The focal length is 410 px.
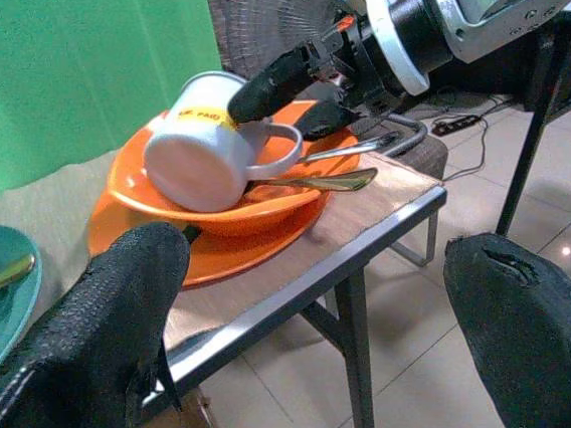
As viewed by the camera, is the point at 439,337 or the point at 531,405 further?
the point at 439,337

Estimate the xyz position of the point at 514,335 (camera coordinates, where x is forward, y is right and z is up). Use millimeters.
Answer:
(75, 42, -22)

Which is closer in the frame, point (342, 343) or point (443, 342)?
point (342, 343)

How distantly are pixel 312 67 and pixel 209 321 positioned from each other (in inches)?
6.77

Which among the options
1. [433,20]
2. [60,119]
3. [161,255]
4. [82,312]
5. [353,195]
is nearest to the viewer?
[82,312]

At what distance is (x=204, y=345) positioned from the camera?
26.0 centimetres

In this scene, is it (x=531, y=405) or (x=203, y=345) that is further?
(x=203, y=345)

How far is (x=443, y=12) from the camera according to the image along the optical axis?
8.23 inches

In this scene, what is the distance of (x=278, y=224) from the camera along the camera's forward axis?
1.012ft

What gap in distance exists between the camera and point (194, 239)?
0.309m

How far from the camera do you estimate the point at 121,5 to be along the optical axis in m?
0.423

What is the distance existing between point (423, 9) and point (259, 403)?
843 millimetres

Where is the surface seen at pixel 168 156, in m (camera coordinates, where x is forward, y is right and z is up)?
(0.282, -0.081, 0.040)

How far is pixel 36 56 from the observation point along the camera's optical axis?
40.1cm

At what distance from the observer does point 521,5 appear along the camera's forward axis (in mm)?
200

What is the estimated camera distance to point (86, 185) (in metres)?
0.429

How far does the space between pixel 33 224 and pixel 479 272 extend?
41.1 centimetres

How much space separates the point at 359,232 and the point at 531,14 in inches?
6.63

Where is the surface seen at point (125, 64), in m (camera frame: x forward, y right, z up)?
(0.449, -0.177, 0.165)

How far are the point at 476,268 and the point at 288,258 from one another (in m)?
0.217

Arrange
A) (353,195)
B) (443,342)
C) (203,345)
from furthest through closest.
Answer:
(443,342)
(353,195)
(203,345)

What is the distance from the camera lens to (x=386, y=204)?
12.91 inches

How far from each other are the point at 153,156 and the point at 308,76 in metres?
0.120
